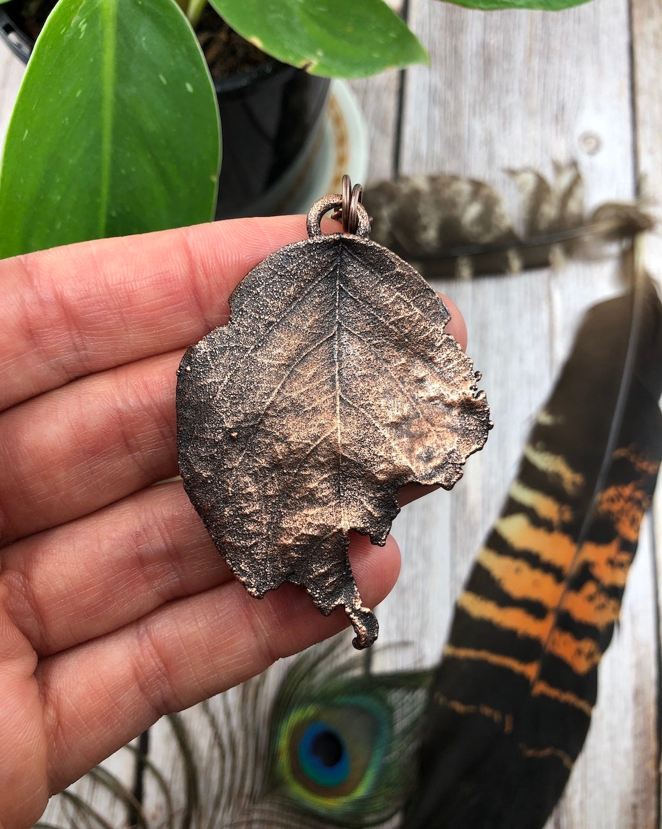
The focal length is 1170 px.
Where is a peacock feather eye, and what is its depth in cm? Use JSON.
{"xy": [334, 749], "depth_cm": 22.0}
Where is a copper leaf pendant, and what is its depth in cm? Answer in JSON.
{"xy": [322, 412], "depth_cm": 17.7}
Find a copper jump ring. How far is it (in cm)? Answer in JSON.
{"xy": [354, 208], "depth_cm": 18.3}
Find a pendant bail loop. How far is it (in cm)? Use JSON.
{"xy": [341, 211], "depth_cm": 18.7}
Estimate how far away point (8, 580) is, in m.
0.185
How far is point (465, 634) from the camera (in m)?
0.229
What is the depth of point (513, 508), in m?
0.235
